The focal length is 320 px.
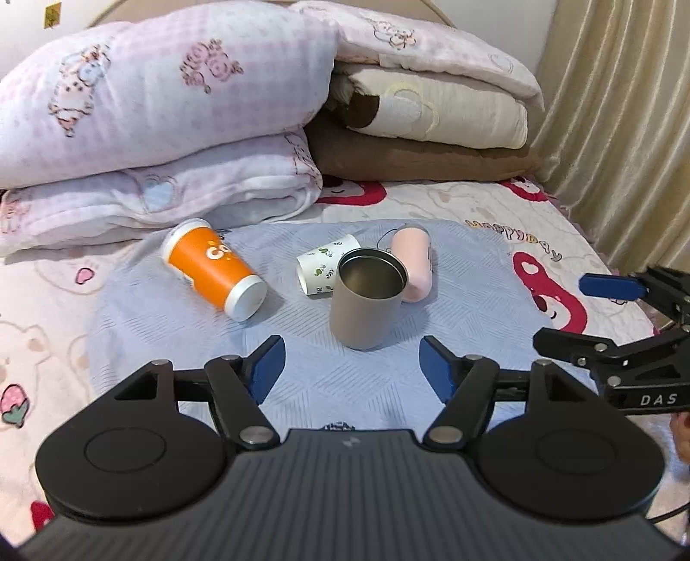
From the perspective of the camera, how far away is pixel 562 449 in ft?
0.156

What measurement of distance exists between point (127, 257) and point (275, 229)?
9.78 inches

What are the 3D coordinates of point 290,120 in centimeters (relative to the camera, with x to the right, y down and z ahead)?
(-9.1, -22.6, 46.1)

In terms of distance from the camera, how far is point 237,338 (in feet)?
1.186

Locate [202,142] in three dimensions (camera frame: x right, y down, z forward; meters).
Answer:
(-0.218, -0.182, 0.418)

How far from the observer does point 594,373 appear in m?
0.118

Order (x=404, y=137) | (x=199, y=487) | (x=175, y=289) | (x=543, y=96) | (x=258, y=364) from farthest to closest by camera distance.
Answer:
1. (x=543, y=96)
2. (x=404, y=137)
3. (x=175, y=289)
4. (x=258, y=364)
5. (x=199, y=487)

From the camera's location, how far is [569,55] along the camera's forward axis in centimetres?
82.2

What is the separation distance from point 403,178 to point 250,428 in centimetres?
70.1

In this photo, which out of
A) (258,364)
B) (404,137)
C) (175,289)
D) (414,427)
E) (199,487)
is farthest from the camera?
(404,137)

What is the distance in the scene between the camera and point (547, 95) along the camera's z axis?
1.005 meters

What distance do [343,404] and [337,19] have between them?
2.095 feet

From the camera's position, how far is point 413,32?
534 mm

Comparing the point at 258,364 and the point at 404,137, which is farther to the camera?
the point at 404,137

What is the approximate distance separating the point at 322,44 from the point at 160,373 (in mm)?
468

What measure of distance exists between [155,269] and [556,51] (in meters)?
1.526

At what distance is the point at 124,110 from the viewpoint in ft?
1.050

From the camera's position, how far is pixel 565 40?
822 mm

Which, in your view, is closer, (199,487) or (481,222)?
(199,487)

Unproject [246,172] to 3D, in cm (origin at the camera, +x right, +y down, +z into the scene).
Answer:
(-15.8, -14.3, 46.7)

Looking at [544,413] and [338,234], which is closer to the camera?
[544,413]

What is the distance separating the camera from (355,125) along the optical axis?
1.955 ft

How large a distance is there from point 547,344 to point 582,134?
1.224 meters
